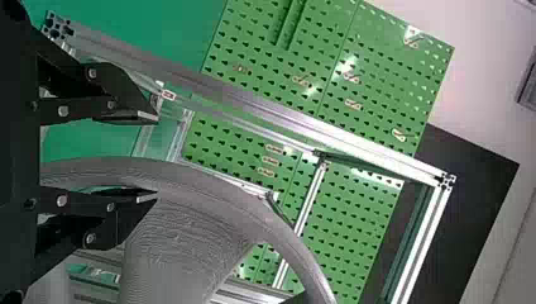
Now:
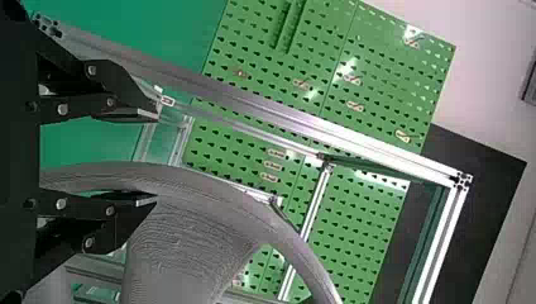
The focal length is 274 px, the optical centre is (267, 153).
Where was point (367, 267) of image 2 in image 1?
[359, 263]
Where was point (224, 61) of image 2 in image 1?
[224, 56]
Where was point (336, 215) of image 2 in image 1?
[331, 211]
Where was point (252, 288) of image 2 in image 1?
[247, 279]
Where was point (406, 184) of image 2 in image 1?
[400, 182]
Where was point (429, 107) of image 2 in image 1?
[425, 106]
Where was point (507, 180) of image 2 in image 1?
[499, 181]
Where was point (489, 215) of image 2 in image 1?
[481, 215]
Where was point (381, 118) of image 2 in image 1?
[378, 117]
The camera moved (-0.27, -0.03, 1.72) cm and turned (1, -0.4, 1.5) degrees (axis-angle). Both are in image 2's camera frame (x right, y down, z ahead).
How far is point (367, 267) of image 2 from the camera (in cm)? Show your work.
Match in image 1: (359, 263)
Lens distortion: small
With the camera's turn undone = (359, 263) rotated by (-1, 0.4, -1.5) degrees = (365, 266)
Disparity in x = 365 - 367 = -2 px, too small to triangulate
Estimated depth ~ 117.8 cm
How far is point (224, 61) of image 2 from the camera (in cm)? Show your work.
Match in image 1: (224, 56)
Lens distortion: small
With the camera's turn undone = (224, 56) rotated by (-1, 0.4, -1.5) degrees = (224, 63)
Disparity in y = 63 - 61 = 2 px, too small to triangulate
Estimated depth ~ 108.1 cm
